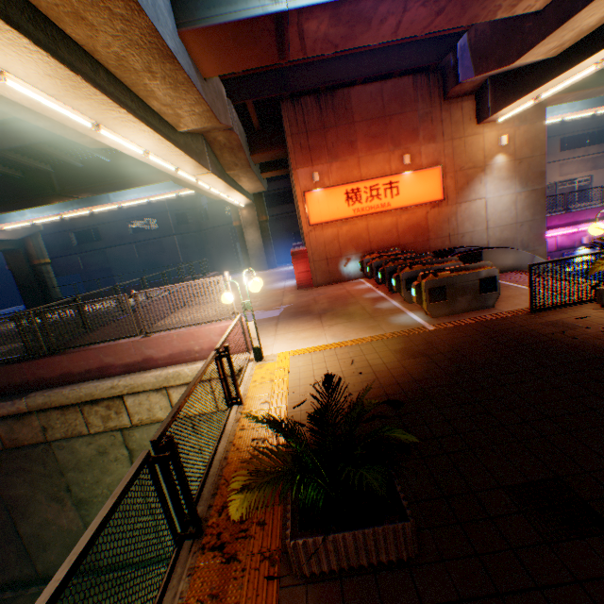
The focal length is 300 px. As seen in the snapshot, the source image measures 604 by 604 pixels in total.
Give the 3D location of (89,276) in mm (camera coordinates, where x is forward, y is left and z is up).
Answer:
(44312, 31226, 3808)

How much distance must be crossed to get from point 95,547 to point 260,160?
19449 millimetres

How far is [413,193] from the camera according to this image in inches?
581

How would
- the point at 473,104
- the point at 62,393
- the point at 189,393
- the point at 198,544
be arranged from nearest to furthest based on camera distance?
the point at 198,544 → the point at 189,393 → the point at 62,393 → the point at 473,104

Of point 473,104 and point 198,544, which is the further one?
point 473,104

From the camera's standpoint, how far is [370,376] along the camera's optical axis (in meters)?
5.78

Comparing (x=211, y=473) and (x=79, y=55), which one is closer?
(x=211, y=473)

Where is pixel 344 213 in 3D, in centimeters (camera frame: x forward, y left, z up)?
(1488, -212, 435)

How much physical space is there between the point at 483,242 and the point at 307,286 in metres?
9.35

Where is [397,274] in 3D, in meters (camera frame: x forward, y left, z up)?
(9.88, -3.13, 0.91)

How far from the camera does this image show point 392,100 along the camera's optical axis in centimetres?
1400

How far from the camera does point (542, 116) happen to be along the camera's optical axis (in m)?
14.3

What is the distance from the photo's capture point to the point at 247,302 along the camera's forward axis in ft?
23.4

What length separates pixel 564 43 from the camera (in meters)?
8.99

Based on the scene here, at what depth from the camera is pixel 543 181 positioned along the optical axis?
14.9m

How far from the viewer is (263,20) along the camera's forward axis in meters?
6.87

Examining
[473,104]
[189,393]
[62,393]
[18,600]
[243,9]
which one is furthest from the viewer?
[473,104]

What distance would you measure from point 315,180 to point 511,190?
9.76 m

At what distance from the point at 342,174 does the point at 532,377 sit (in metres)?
12.5

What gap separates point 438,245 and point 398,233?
2.18 m

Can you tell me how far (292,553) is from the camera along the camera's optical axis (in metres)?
2.54

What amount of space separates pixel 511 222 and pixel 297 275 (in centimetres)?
1121

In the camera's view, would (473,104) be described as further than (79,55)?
Yes
